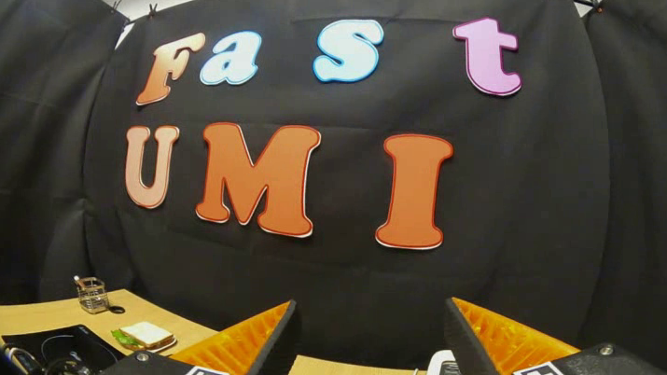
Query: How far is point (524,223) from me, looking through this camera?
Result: approx. 0.537 meters
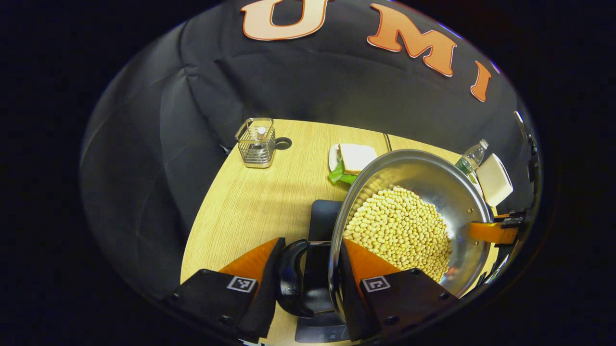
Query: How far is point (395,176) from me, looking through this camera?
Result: approx. 0.192 meters
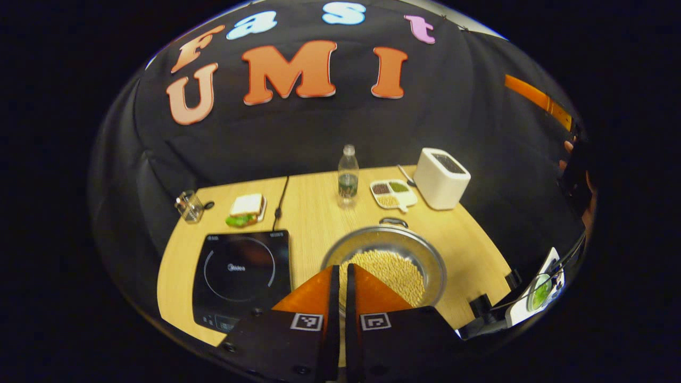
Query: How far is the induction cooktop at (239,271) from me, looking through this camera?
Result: approx. 0.281 meters
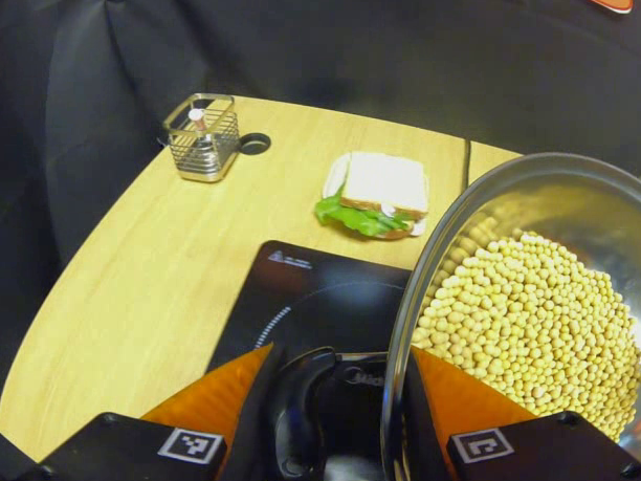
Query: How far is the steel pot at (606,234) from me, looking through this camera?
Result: approx. 0.171 meters
